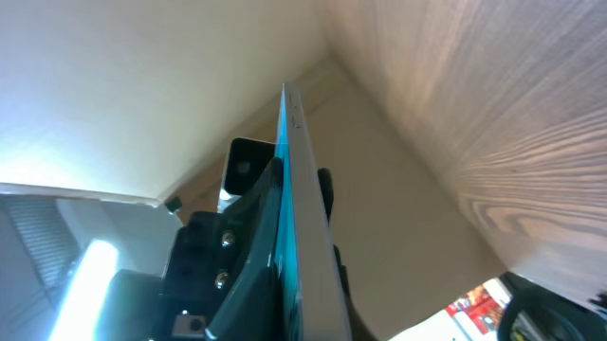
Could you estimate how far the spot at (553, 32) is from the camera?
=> 209 mm
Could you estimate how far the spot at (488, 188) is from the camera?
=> 516 mm
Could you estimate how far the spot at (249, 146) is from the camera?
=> 212 mm
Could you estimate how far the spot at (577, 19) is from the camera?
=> 189 mm
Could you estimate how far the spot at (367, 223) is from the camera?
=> 836 mm
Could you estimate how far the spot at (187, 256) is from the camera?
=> 164 mm
